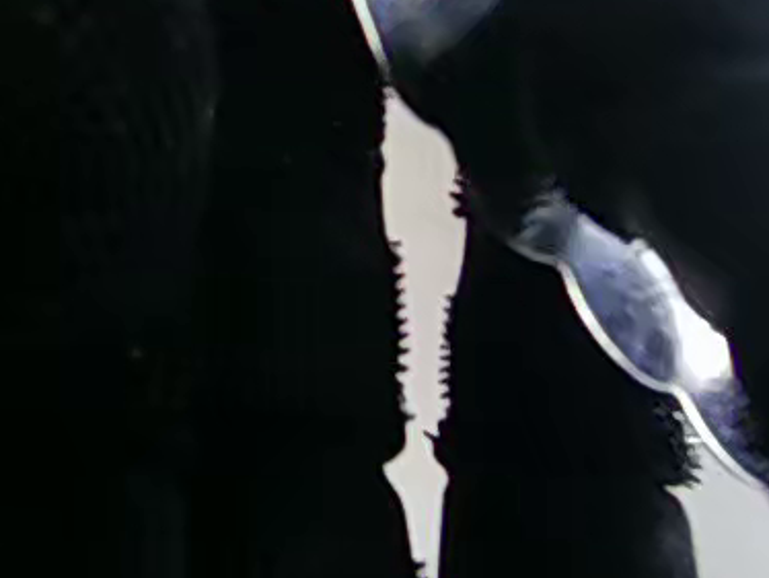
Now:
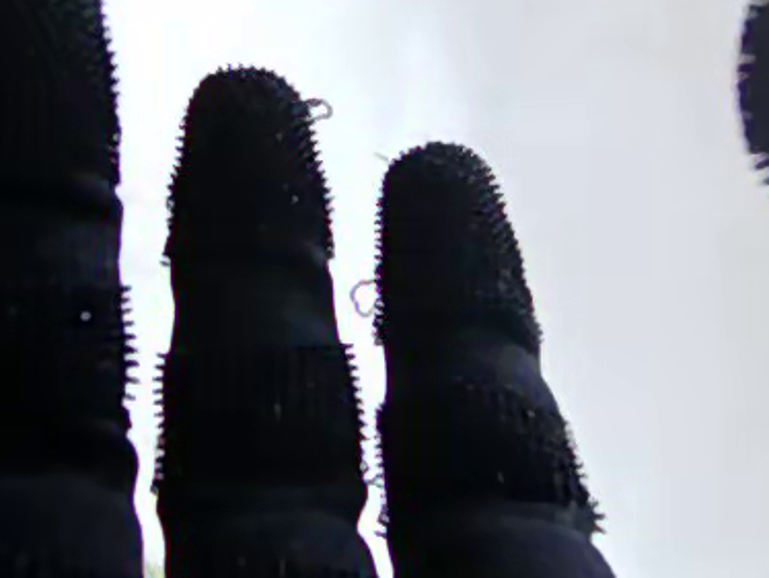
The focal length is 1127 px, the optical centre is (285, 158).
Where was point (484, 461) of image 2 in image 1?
on the gripper
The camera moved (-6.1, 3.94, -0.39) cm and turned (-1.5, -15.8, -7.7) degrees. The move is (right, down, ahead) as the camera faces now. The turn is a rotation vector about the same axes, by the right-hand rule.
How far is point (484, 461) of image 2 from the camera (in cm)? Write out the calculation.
Match in image 1: it moves with the camera, so can't triangulate
Depth by eye: about 10.1 cm
